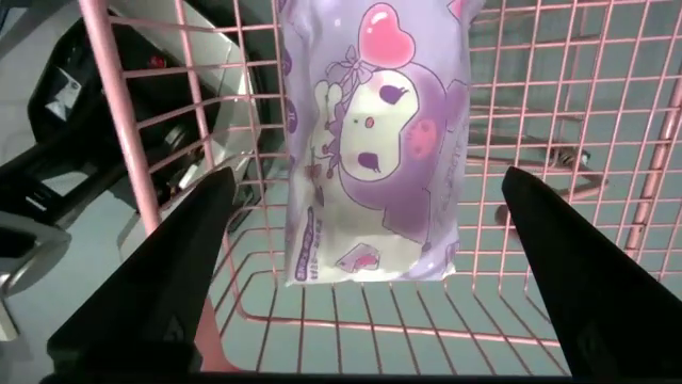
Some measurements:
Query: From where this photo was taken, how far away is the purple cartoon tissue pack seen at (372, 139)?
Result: 14.0 cm
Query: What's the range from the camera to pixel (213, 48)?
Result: 65.4 cm
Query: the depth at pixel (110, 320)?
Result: 6.8 cm
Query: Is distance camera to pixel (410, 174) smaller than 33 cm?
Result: yes
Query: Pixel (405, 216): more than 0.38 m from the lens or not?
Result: no
